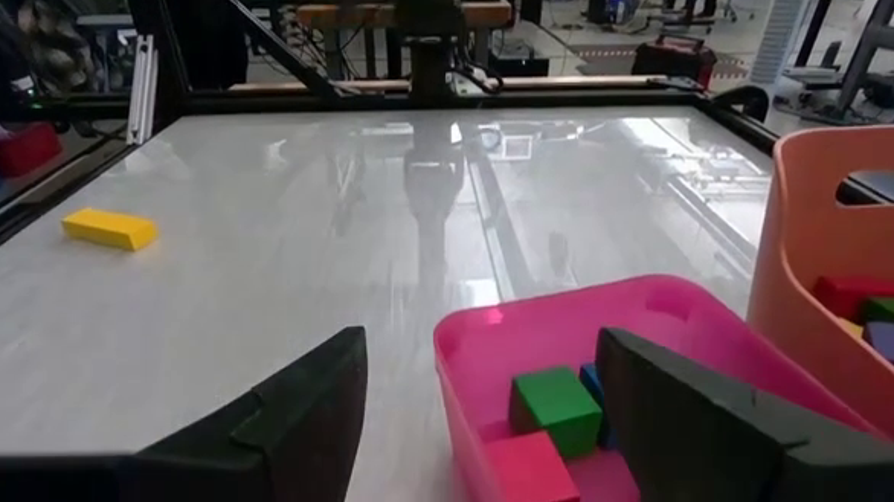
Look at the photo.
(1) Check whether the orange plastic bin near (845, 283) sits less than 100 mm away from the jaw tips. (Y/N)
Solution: N
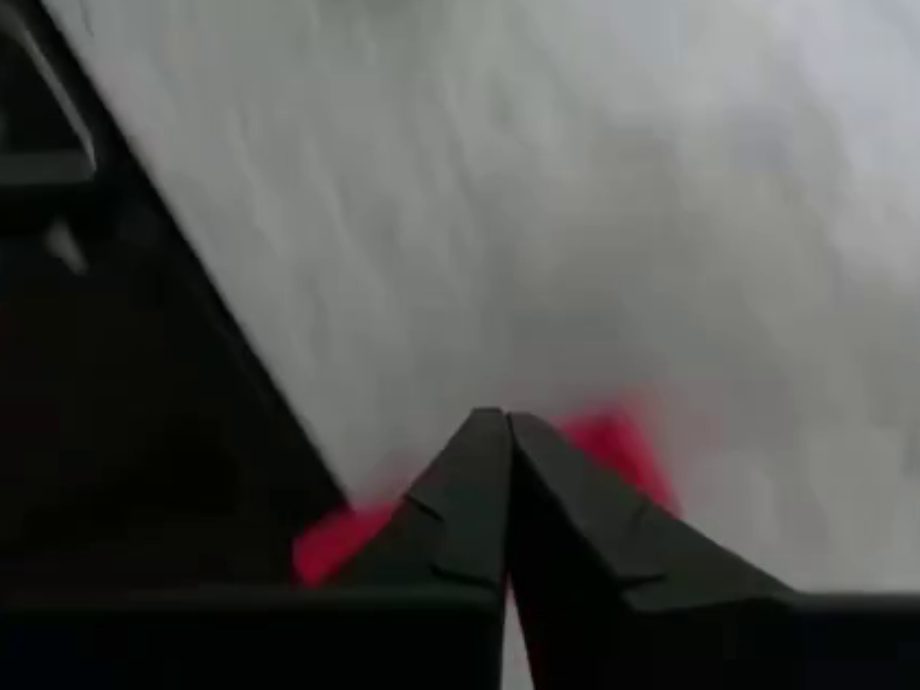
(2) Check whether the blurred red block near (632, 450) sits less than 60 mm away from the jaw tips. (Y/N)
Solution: Y
